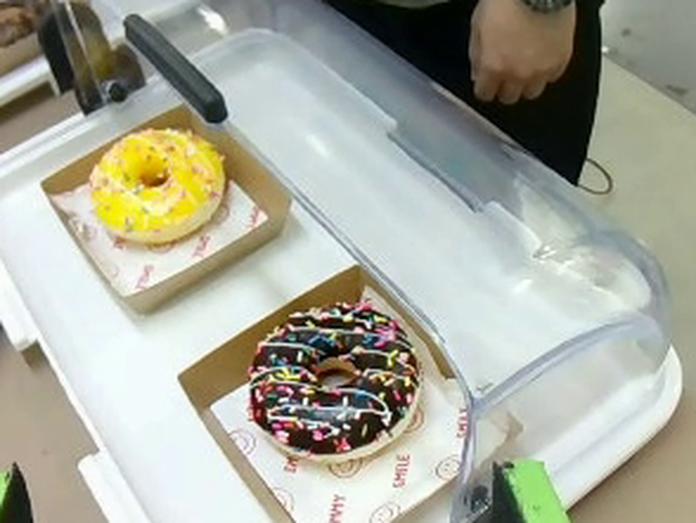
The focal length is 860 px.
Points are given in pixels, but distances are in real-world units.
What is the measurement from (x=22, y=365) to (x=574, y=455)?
344 millimetres

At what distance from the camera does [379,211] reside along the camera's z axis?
35.6 centimetres

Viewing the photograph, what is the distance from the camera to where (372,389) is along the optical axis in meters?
0.45

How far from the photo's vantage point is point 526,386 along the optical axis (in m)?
0.33

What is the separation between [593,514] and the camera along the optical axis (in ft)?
1.43

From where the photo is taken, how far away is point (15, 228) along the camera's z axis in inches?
23.48

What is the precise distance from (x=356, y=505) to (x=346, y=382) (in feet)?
0.22

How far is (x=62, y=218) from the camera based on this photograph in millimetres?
584

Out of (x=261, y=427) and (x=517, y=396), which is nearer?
(x=517, y=396)

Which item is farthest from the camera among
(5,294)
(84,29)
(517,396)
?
(84,29)

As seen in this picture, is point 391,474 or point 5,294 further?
point 5,294

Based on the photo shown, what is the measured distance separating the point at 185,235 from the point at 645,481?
33.4 cm

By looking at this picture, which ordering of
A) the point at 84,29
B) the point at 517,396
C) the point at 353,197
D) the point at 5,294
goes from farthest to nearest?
the point at 84,29, the point at 5,294, the point at 353,197, the point at 517,396

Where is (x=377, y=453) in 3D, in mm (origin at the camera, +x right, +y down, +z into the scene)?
(16, 105, 461)

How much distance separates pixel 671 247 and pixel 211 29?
1.33m

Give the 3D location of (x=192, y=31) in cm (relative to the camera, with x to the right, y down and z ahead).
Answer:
(-8.2, -12.2, 44.0)

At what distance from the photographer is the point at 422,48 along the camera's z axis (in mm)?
851

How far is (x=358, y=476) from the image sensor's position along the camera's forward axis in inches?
17.90

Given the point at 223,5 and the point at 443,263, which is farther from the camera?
the point at 223,5

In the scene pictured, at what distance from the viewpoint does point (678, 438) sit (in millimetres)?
457

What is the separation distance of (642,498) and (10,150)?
541 mm

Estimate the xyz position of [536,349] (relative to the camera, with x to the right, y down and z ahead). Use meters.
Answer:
(0.071, 0.033, 0.317)

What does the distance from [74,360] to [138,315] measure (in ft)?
0.17
